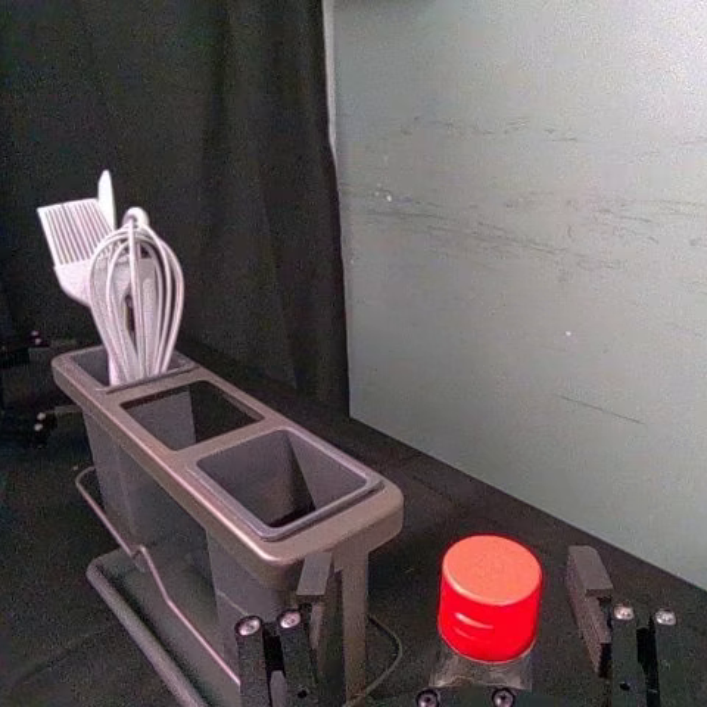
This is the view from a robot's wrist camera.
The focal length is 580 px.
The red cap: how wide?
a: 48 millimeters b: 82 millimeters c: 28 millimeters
c
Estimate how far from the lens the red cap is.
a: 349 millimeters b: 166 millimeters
b
